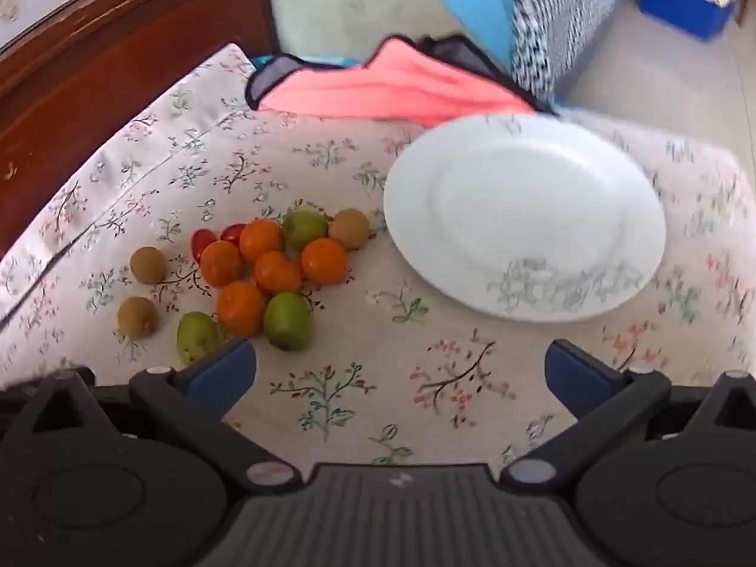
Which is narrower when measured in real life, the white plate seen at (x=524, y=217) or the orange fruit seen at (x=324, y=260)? orange fruit
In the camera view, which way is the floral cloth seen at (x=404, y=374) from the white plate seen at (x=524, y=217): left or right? left
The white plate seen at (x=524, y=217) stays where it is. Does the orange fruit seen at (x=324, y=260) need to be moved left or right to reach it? right
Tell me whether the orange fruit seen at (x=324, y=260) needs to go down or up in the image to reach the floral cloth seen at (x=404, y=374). down
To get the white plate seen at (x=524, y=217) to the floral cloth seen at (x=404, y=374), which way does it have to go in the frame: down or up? down
